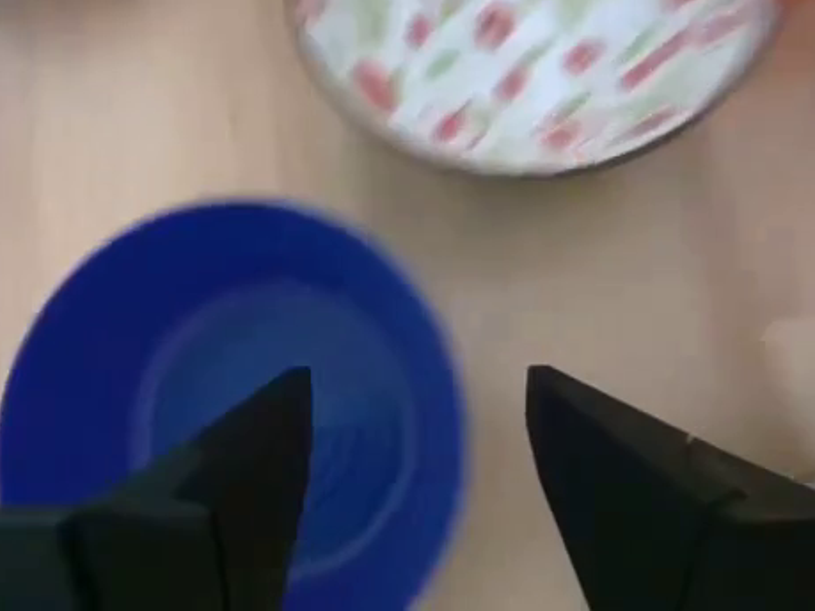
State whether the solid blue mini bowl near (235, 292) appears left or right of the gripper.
Left.
